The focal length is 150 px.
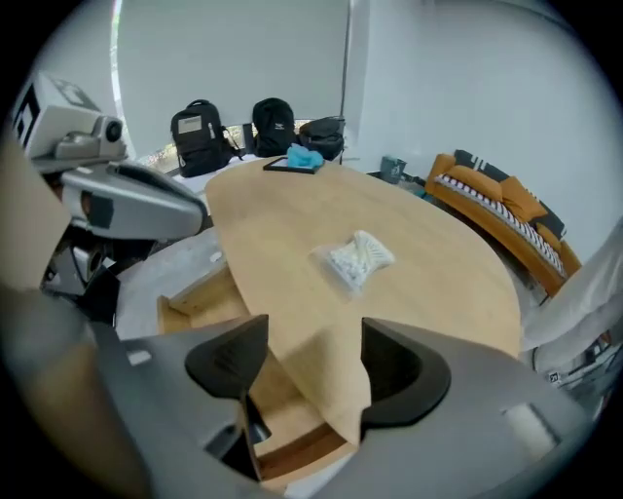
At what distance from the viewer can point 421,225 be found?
282 mm

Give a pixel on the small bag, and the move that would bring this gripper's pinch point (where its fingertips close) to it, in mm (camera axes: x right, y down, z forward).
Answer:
[356, 260], offset (62, -35, 74)

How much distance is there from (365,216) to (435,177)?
4.426 feet

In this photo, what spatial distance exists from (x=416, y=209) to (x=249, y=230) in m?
0.397

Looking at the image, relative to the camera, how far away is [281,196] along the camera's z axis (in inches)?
13.87

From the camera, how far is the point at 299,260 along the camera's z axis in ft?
0.701

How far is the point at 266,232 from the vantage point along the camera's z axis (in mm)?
256

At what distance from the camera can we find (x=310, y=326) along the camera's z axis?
150 millimetres

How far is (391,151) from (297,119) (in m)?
1.227

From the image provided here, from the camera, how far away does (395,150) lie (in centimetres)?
152.7

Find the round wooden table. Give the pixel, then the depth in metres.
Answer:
(292,210), 0.308 metres

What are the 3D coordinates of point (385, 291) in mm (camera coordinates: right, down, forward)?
(97, 60, 178)

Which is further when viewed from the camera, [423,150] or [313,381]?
[423,150]

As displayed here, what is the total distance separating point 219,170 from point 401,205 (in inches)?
38.97

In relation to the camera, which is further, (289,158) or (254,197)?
(289,158)

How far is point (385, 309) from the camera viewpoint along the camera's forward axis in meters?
0.162

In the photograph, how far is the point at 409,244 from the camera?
9.46 inches

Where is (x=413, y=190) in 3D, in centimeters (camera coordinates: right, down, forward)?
(124.6, -70.0, 155.5)

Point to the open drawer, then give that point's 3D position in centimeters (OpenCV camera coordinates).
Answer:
[199,293], at (-23.0, 9.5, 24.5)

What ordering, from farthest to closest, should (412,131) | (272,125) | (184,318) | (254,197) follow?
1. (412,131)
2. (272,125)
3. (254,197)
4. (184,318)
